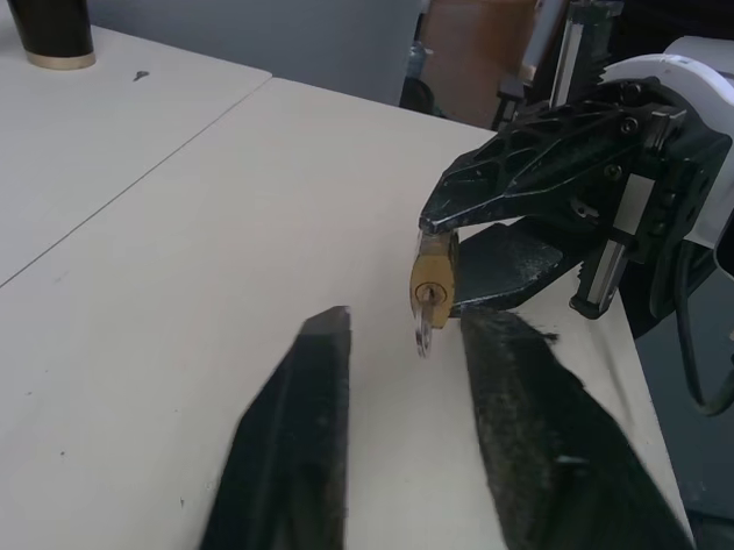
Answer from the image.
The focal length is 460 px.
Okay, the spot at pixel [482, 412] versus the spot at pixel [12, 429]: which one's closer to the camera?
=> the spot at pixel [482, 412]
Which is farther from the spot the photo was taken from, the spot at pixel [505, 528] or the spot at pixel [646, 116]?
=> the spot at pixel [646, 116]
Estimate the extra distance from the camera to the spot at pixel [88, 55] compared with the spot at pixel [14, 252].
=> 0.223 meters
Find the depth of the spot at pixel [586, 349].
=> 0.299 meters
